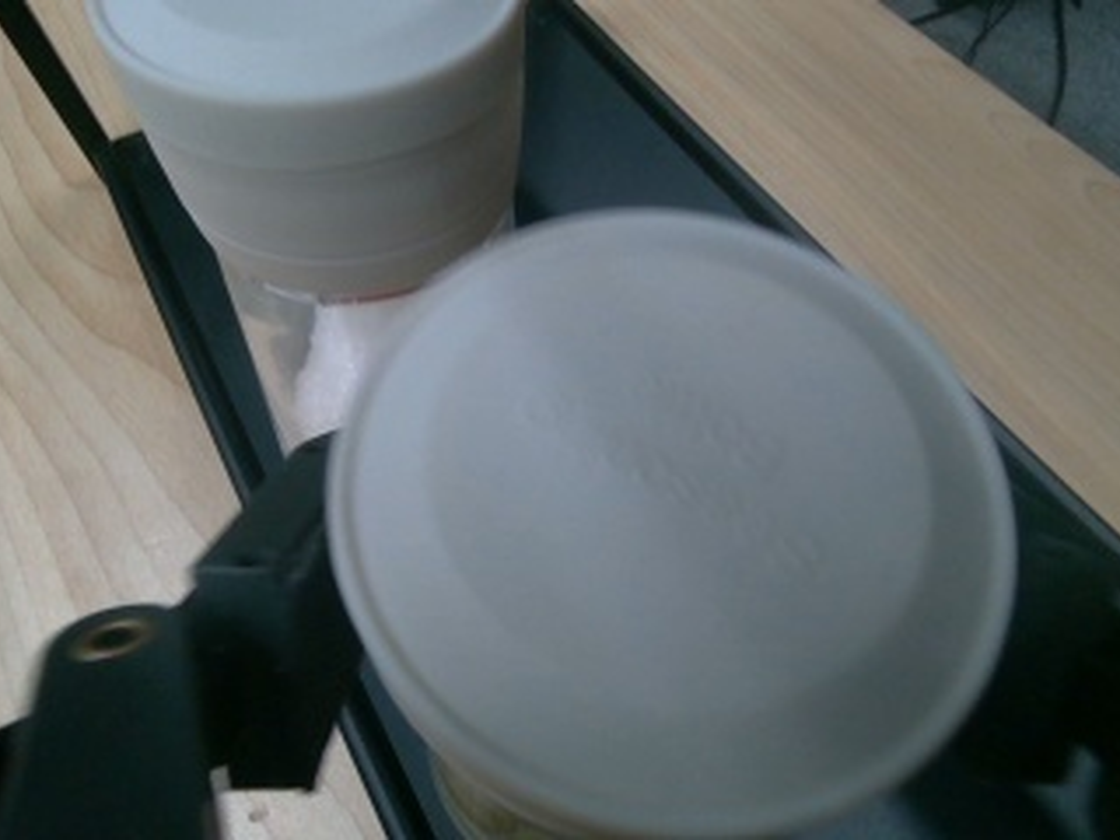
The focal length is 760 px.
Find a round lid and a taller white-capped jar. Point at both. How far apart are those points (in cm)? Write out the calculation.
Round lid: at (271, 82), depth ≈ 8.7 cm
Taller white-capped jar: at (327, 110), depth ≈ 8.8 cm
Gap across the image ≈ 0.7 cm
Depth gap = 8.8 − 8.7 = 0.1 cm
Distance = √(gap across the image² + depth gap²) = √(0.7² + 0.1²) = 0.7 cm
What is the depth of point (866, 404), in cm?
6.9
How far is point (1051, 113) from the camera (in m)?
1.379
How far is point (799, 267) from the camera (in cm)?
7.6
